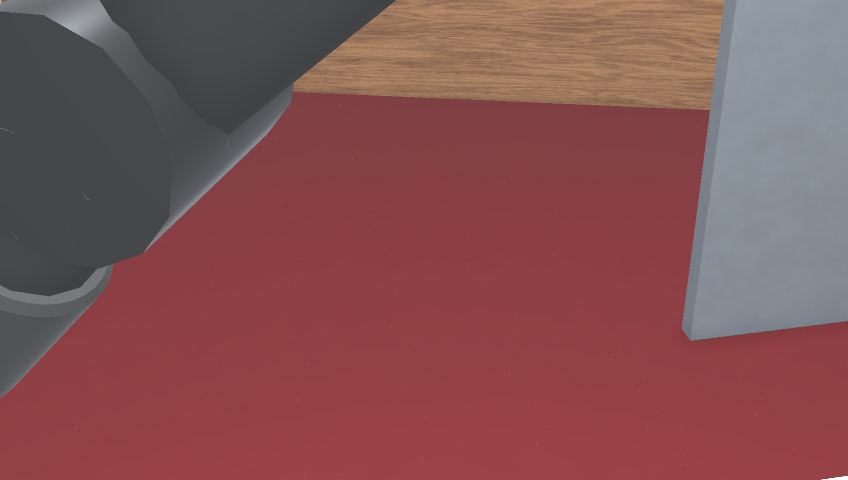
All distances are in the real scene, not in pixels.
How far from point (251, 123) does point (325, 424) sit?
153.0cm

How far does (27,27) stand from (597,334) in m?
1.82

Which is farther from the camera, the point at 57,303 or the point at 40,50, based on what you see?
the point at 57,303

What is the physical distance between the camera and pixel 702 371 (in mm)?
1875

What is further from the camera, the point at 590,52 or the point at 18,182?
the point at 590,52

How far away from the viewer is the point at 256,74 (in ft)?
0.82

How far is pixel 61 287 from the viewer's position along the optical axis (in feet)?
1.04

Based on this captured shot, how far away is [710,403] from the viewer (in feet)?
5.88

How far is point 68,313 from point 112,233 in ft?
0.23

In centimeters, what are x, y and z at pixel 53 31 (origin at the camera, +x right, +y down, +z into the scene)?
(-9.1, -5.1, 23.9)

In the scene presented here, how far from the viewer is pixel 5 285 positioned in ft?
1.01

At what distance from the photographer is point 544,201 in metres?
2.49

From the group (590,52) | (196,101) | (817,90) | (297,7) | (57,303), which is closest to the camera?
(297,7)

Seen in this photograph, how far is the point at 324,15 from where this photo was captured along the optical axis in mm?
234

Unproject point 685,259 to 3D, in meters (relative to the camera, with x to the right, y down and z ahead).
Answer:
(0.600, 0.045, 2.228)

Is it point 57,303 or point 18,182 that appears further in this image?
point 57,303

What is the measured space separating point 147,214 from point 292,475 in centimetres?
147.0

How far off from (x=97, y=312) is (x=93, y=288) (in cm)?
187.9

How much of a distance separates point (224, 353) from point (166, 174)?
5.796 ft

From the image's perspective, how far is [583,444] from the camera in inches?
67.29

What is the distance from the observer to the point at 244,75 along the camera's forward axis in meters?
0.25

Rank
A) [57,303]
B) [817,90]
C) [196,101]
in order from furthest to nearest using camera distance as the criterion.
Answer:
[817,90]
[57,303]
[196,101]

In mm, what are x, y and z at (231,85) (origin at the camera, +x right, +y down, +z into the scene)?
(-50, -40, 252)
